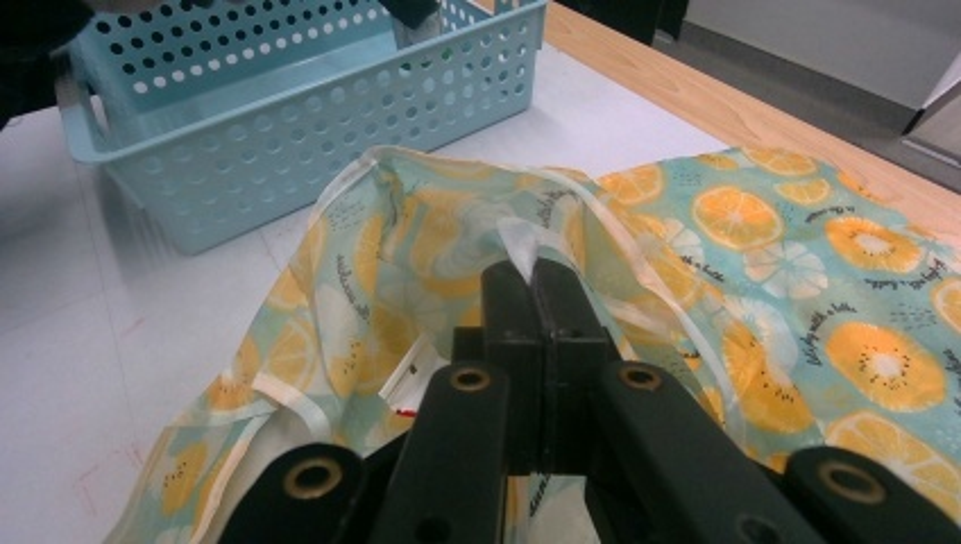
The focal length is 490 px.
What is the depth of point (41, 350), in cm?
26.3
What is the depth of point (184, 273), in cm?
29.4
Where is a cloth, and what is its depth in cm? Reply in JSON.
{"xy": [771, 286], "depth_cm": 25.9}
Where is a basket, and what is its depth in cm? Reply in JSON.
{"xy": [196, 130], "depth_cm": 24.8}
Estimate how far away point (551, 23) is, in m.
0.515
